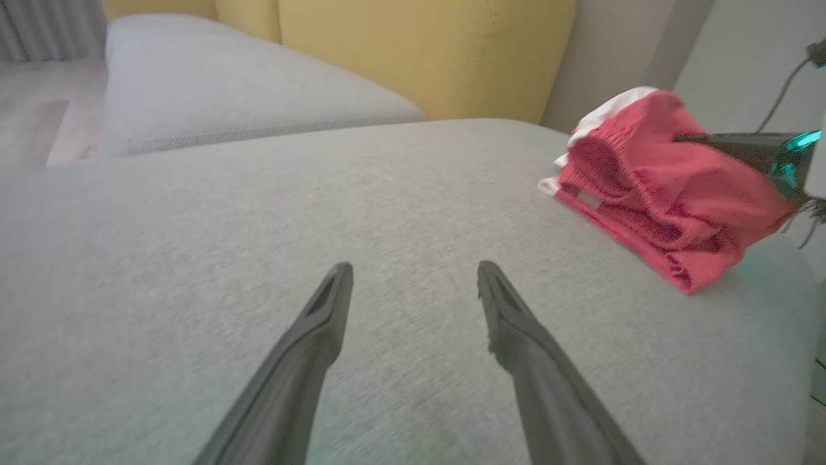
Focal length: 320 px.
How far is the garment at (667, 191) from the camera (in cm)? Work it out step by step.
Physical size ≈ 9.5 cm
Edge pixels: (628, 247), (702, 144)
Size in pixels = √((702 - 628)² + (247 - 144)²) = 127 px
Depth = focal length · physical size / size in pixels = 320 · 9.5 / 127 = 23.9 cm
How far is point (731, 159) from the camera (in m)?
0.217
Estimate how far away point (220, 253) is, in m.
0.166
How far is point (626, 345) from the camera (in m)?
0.168
